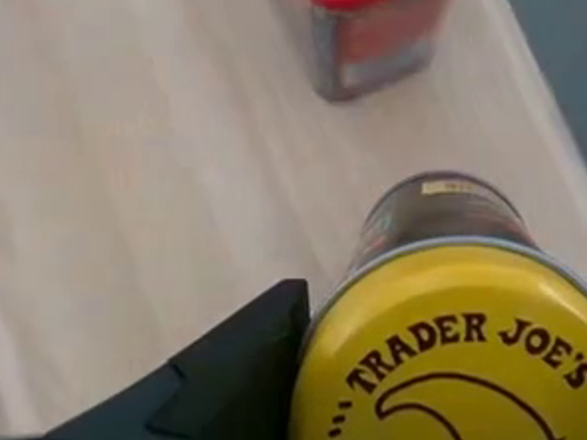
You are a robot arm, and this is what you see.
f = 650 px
the spot at pixel 199,241 distance to camera: 23.1 cm
farther from viewpoint the spot at pixel 295,152 vs the spot at pixel 500,433: the spot at pixel 295,152
the spot at pixel 291,287 z distance from camera: 10.3 cm
viewer distance to the spot at pixel 283,2: 23.1 cm
